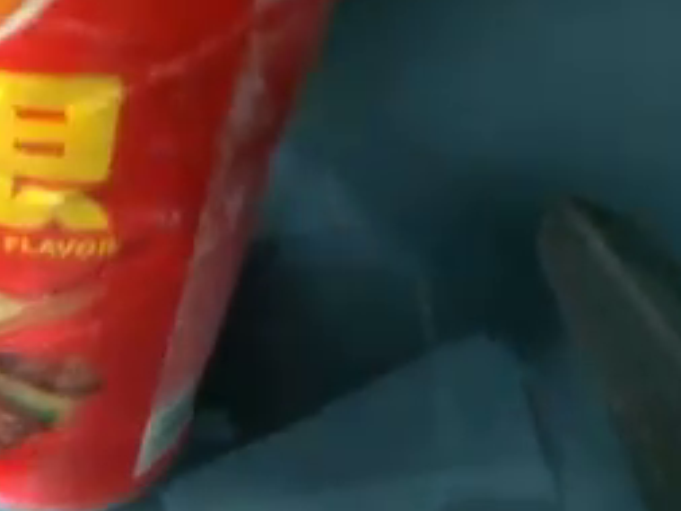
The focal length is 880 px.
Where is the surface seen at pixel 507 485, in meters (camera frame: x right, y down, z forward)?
(0.039, 0.056, 0.228)

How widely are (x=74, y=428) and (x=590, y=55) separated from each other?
0.719ft

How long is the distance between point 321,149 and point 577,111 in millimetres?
81

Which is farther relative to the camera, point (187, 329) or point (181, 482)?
point (181, 482)

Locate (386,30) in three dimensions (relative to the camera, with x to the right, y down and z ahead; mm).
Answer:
(14, -75, 300)

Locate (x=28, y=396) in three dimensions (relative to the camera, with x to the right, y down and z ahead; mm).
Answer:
(-51, 23, 136)

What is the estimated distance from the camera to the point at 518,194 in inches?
10.68

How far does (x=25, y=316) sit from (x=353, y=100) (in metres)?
0.181

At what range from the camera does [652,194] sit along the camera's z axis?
28.1 centimetres

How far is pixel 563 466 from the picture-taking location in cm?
23.4

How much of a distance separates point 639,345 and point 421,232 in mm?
155

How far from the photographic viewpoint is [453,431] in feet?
0.762

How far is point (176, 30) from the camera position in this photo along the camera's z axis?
3.35 inches

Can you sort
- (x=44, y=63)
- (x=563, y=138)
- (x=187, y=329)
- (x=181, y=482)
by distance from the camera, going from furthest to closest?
(x=563, y=138)
(x=181, y=482)
(x=187, y=329)
(x=44, y=63)

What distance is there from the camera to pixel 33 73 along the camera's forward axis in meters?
0.084

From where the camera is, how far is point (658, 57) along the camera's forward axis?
305 millimetres

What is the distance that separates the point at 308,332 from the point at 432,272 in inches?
1.57

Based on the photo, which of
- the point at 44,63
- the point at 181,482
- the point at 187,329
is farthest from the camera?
the point at 181,482

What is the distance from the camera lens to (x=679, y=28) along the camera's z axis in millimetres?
309

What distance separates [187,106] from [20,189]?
22mm

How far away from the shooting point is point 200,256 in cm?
12.2

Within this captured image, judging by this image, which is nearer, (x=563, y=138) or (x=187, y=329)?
(x=187, y=329)
